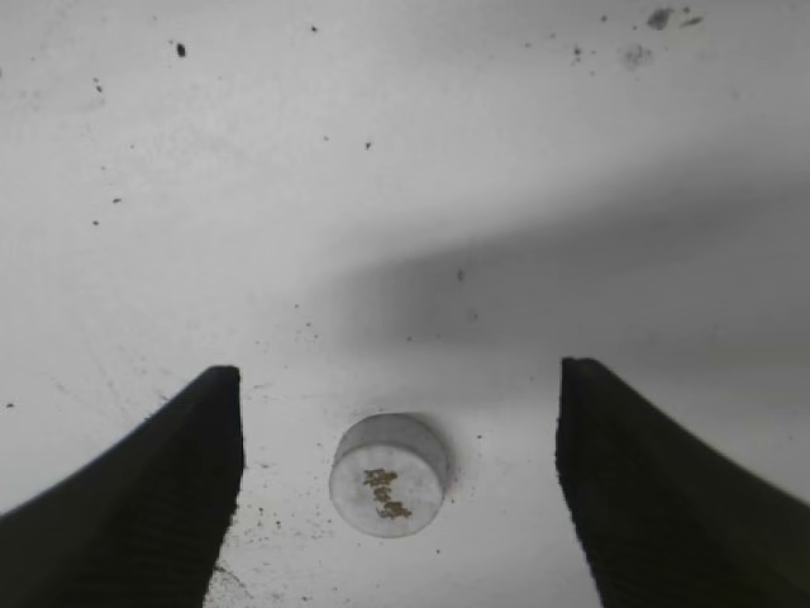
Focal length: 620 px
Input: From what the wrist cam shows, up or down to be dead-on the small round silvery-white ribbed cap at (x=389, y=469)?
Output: Down from the camera's view.
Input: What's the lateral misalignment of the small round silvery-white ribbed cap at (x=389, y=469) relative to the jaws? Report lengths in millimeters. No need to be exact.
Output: Something like 3 millimetres left.
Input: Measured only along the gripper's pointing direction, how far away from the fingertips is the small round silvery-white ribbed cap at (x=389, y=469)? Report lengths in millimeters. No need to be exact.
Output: About 20 millimetres.
